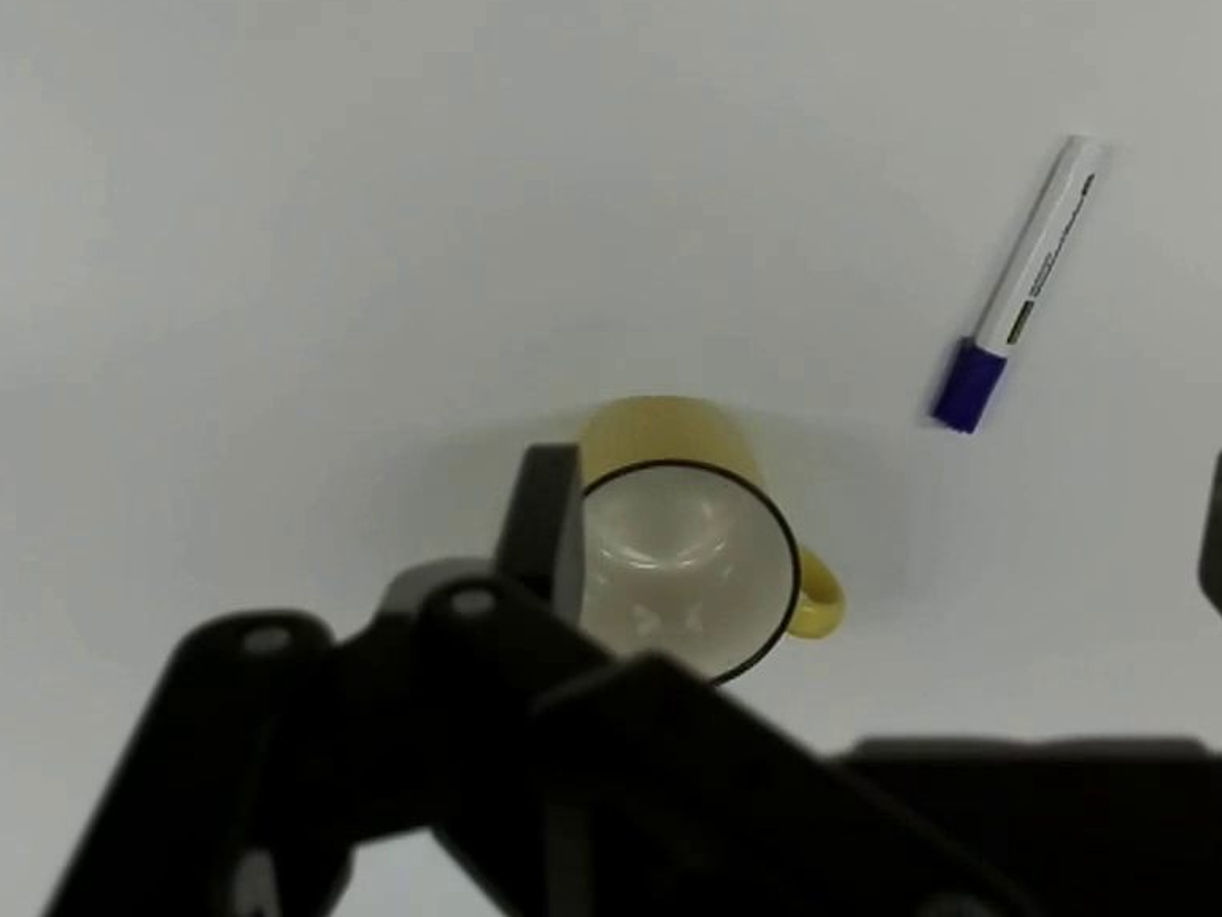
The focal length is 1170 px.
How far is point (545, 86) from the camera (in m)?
0.451
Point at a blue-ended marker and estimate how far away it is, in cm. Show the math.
Location: (1082, 159)
Edge pixels: (947, 426), (1093, 140)
Span in pixels = √((1093 - 947)² + (426 - 140)²) = 321 px
True span ≈ 13.1 cm
Distance = focal length × true span / span in pixels = 1170 × 13.1 / 321 = 47.7 cm
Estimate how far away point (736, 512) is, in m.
0.483
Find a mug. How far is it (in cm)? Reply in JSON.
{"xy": [709, 585], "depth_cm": 48.3}
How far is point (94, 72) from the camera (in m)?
0.438
